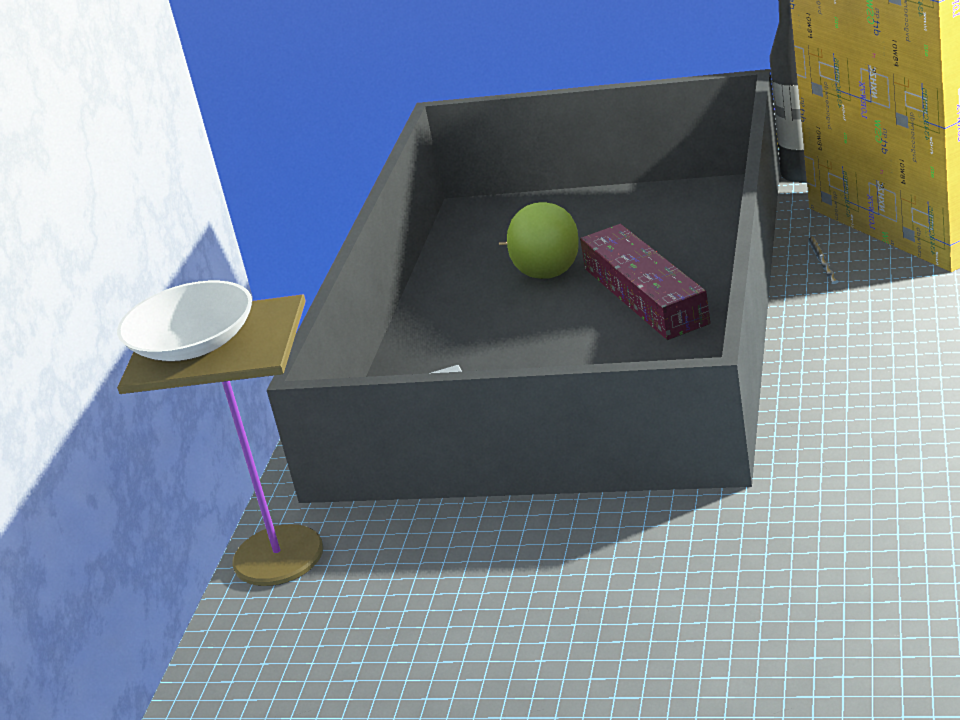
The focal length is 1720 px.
Give me the range from the camera to the box at (x=645, y=281). Answer in feet.
approximately 5.5 feet
How far back from the lens is the bowl at (x=185, y=320), in feet?
approximately 4.5 feet
Estimate how far from the lens point (x=37, y=579) is. Answer in feet.
approximately 5.6 feet
Depth of point (x=780, y=426) from the viewer, in feet?
approximately 4.9 feet
The box at (x=645, y=281) to the bowl at (x=185, y=320), how far, in feet?
approximately 1.6 feet
